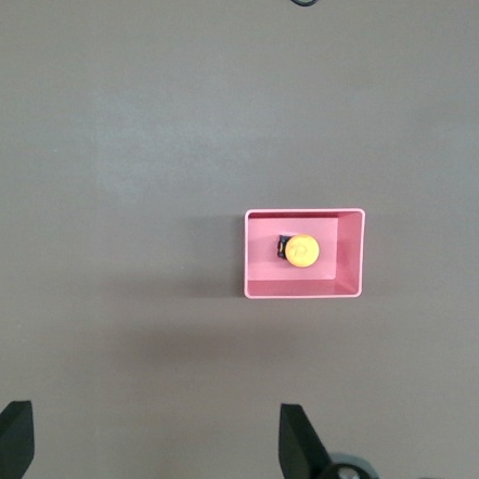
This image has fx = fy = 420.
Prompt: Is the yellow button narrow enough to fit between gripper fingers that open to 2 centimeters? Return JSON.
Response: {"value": false}

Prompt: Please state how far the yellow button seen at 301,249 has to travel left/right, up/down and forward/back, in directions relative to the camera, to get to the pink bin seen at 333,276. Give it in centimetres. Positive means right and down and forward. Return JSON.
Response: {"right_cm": 6.7, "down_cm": 3.5, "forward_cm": 8.7}

